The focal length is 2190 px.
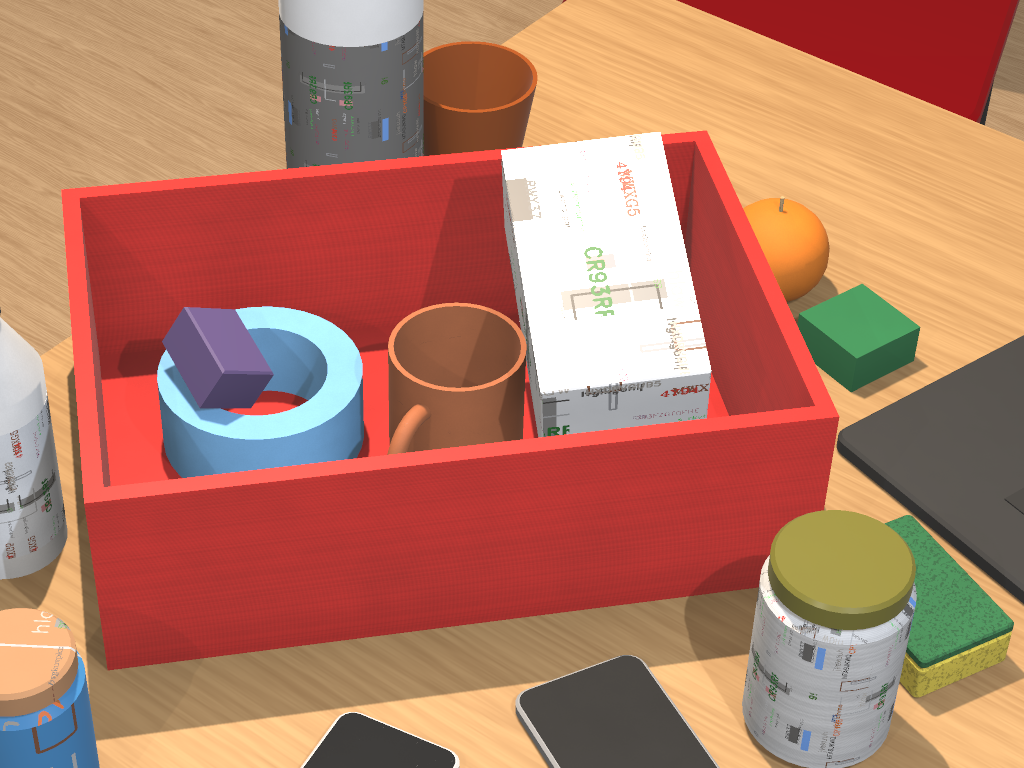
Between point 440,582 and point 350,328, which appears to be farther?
point 350,328

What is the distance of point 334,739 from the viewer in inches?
42.99

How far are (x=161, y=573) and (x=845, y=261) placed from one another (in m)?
0.532

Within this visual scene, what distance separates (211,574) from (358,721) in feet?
0.343

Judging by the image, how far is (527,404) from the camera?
129.4 cm

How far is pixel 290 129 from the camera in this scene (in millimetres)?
1368

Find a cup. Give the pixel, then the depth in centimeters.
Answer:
(476, 88), 146.7 centimeters

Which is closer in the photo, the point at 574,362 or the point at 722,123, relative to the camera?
the point at 574,362

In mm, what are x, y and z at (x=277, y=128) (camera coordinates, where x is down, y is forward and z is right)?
(-333, 2861, -306)

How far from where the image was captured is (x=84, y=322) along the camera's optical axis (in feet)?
3.797

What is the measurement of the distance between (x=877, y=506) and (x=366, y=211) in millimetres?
341

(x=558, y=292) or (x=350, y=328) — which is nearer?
(x=558, y=292)

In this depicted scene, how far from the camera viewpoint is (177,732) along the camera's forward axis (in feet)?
3.619

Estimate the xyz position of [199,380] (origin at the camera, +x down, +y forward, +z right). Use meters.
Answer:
(-0.002, 1.203, -0.171)

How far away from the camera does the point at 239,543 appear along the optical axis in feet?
3.583

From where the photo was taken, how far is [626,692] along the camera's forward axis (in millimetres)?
1120

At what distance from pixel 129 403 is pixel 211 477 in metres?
0.231

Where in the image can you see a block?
(217, 358)

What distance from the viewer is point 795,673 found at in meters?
1.051
